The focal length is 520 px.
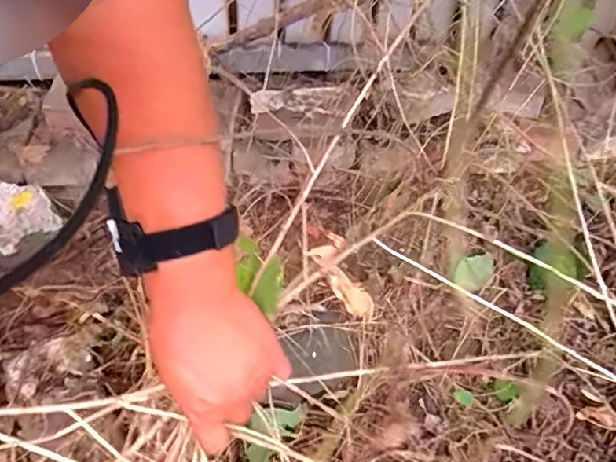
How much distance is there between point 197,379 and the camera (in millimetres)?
374

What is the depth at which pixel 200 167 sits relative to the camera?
33.7 centimetres

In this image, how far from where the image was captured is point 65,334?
32.60 inches

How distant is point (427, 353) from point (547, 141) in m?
0.490

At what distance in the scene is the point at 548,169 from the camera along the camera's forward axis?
1.023m

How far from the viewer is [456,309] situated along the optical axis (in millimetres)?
926

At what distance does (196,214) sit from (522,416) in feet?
2.265

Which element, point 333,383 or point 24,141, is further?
point 24,141

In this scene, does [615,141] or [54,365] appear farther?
[615,141]

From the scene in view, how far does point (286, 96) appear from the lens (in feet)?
3.411

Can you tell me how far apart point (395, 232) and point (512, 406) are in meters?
0.354

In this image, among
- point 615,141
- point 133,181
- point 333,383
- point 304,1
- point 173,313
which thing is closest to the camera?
point 133,181

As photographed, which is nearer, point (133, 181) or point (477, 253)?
point (133, 181)

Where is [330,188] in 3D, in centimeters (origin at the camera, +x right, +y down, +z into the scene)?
(4.2, -8.1, 99.7)

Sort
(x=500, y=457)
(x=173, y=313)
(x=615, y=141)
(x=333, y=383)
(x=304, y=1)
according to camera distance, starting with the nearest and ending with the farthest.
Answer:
1. (x=173, y=313)
2. (x=500, y=457)
3. (x=333, y=383)
4. (x=304, y=1)
5. (x=615, y=141)

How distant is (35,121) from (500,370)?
934mm

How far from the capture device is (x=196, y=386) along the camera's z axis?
375 millimetres

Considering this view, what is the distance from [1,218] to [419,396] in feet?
2.435

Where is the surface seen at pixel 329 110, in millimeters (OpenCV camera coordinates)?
(41, -231, 1004)

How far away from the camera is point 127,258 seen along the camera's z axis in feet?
1.179

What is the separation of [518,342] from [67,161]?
2.802 ft

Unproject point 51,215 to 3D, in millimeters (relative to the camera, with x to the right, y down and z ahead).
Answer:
(-436, -26, 883)

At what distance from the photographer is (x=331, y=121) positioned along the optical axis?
1.005 metres
